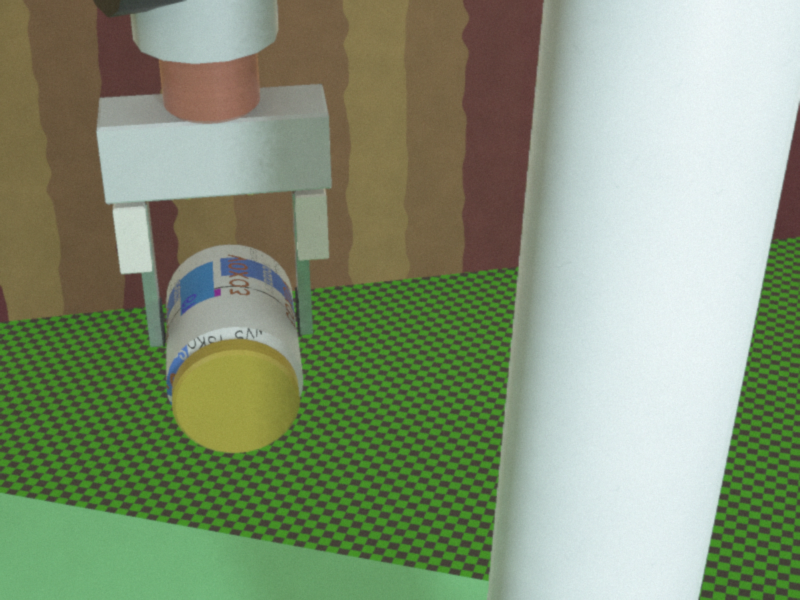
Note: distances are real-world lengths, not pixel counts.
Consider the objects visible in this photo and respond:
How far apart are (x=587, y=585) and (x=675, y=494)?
4.6cm

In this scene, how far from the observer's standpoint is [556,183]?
43.8 centimetres

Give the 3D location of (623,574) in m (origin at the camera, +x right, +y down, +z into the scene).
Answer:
(0.074, 0.090, 0.499)

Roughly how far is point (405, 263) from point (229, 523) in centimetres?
82.9

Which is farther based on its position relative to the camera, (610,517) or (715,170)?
(610,517)

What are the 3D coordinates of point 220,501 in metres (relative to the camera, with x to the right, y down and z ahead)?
(-0.281, 0.316, 2.380)

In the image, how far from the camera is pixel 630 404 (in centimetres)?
46.1

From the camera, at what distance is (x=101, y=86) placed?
8.823ft

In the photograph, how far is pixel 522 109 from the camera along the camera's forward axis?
288.6 centimetres

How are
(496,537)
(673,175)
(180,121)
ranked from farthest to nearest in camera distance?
(180,121) > (496,537) > (673,175)

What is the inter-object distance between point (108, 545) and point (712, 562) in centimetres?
135.1

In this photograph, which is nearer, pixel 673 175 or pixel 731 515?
pixel 673 175

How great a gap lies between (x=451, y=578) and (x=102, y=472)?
58.40 inches

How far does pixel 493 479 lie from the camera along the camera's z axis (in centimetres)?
242.7

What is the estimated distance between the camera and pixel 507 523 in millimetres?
520

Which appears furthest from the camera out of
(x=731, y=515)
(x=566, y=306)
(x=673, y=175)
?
(x=731, y=515)

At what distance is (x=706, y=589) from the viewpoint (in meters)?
2.193

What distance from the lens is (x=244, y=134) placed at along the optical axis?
2.645 ft

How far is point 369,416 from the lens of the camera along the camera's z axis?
2586mm

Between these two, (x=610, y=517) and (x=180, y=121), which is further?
(x=180, y=121)

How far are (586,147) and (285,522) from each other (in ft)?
6.435

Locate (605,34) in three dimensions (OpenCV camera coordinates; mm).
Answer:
(55, -70, 403)

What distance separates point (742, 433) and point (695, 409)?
213.6cm
